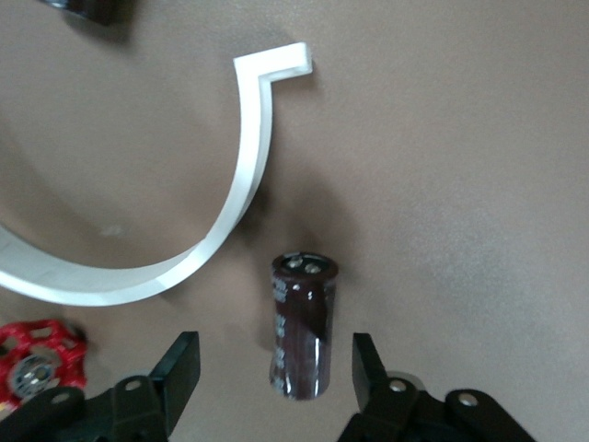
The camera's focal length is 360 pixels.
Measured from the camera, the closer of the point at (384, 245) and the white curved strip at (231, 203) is the white curved strip at (231, 203).
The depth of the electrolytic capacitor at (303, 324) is 14.8 cm.
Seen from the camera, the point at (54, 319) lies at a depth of 18.2 cm.
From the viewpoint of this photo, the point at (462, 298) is 17.3 cm away.
